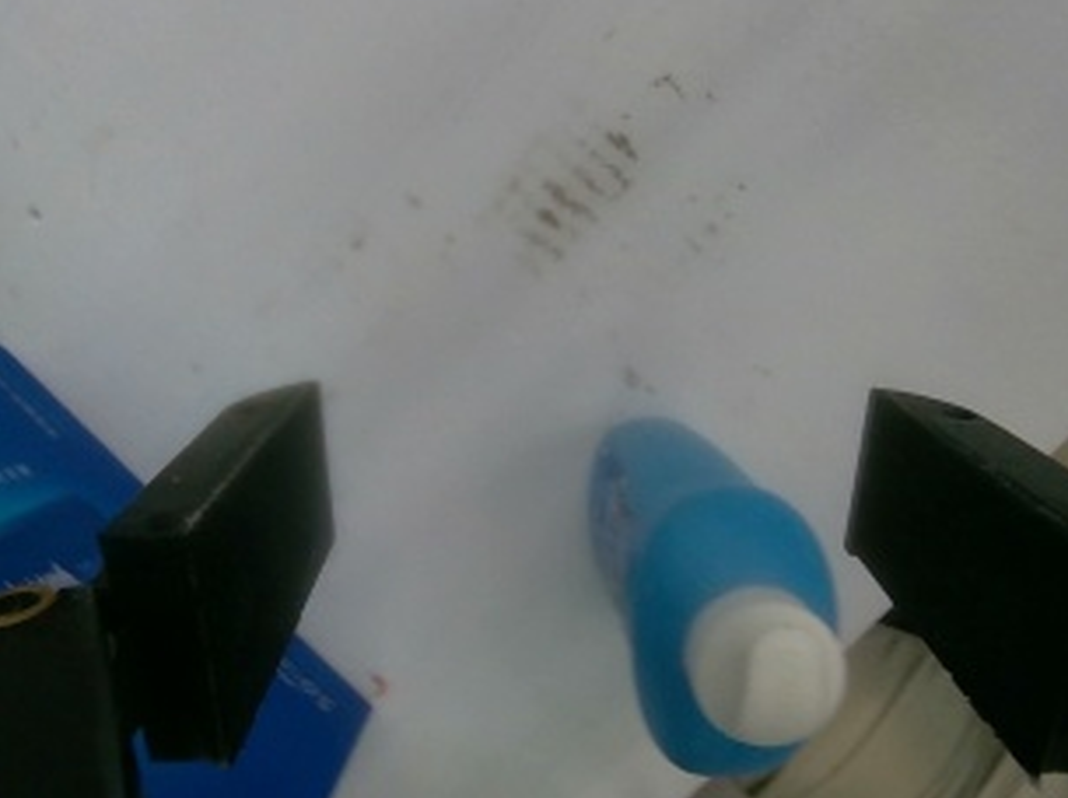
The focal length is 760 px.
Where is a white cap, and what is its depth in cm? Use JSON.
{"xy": [765, 656], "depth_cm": 15.5}
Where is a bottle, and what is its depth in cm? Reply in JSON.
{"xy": [712, 565], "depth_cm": 17.9}
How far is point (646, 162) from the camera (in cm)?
33.7
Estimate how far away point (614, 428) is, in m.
0.339
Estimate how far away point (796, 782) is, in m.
0.489
